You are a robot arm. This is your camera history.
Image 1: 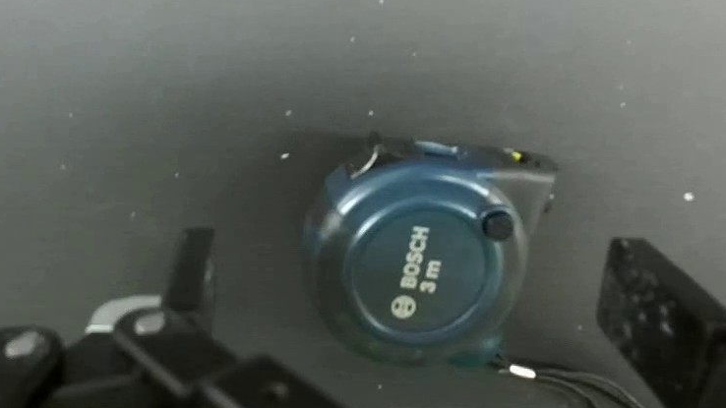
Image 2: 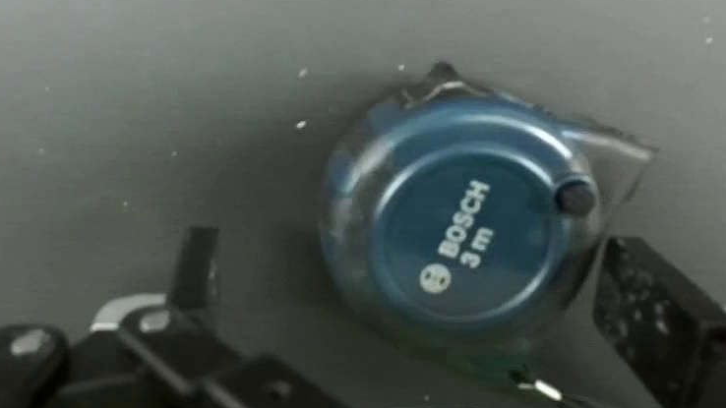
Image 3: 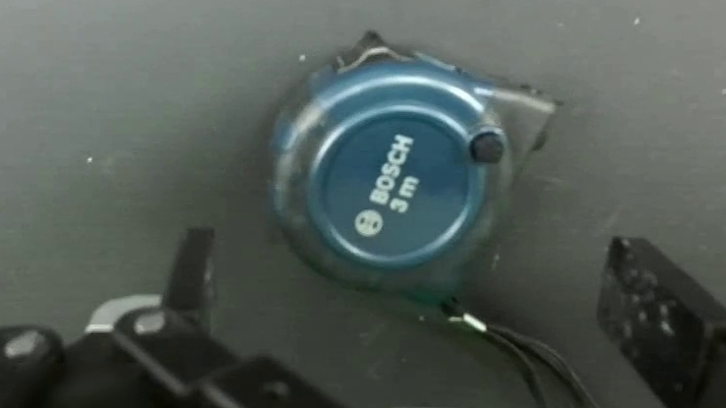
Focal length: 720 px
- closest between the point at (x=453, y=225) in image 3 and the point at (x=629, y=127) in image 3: point at (x=453, y=225) in image 3
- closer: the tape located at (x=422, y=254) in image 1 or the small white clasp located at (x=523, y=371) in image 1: tape
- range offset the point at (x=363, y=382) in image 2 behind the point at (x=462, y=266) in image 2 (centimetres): 4.8
